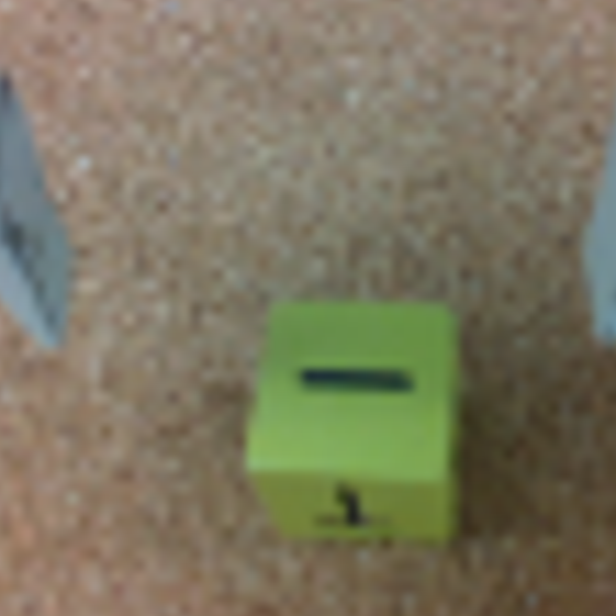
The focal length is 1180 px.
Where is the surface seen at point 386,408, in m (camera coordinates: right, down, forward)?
(0.013, 0.017, 0.202)

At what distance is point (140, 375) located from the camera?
251 mm

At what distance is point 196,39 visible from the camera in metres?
0.295

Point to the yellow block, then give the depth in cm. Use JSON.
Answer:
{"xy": [352, 431], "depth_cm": 20.1}

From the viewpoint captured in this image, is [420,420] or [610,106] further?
[610,106]

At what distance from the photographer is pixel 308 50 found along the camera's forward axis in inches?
11.36

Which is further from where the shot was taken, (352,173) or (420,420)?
(352,173)

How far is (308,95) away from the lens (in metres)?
0.282

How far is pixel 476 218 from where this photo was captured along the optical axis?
0.848 feet

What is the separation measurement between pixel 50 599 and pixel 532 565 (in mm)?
91

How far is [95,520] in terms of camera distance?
0.776ft

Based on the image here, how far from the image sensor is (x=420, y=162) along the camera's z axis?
0.880 ft

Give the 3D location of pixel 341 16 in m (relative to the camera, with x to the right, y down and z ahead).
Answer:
(0.008, -0.073, 0.292)

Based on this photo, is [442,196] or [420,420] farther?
[442,196]

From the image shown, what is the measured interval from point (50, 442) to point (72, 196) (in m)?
0.062

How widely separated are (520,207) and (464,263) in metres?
0.019

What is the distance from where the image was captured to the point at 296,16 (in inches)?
11.58

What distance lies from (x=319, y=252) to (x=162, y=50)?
7.4 cm
